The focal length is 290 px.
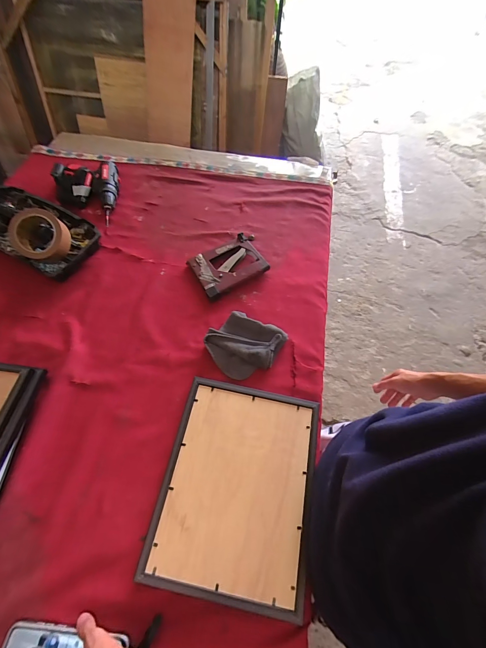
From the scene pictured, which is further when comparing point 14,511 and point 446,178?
point 446,178

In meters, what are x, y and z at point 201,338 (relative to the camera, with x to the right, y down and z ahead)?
(-0.088, 0.030, 0.619)

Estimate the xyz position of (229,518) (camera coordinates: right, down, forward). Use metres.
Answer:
(-0.021, 0.306, 0.462)

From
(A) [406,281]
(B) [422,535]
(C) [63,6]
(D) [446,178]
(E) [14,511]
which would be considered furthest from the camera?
(D) [446,178]

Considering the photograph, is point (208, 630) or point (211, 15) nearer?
point (208, 630)

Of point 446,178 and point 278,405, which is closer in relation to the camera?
point 278,405

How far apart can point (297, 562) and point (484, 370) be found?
160.1 cm

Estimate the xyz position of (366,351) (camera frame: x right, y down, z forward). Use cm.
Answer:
(64.0, 14.4, 152.1)

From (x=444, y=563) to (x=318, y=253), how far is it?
0.646m

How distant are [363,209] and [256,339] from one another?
1881 mm

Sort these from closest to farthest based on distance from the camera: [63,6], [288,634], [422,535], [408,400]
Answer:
[422,535] → [288,634] → [408,400] → [63,6]

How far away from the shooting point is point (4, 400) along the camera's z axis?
1.587 feet

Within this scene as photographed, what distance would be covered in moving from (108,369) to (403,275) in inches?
69.70

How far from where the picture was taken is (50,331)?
24.08 inches

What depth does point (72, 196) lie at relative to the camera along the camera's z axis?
0.782m

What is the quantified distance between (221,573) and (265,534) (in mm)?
81

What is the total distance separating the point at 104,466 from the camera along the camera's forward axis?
494mm

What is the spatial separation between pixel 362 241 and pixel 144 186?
4.927ft

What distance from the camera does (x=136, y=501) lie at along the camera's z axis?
472mm

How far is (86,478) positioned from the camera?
485 millimetres

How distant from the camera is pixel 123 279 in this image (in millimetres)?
687

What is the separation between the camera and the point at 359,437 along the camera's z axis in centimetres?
43.2

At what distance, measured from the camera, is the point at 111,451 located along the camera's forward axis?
0.507 metres
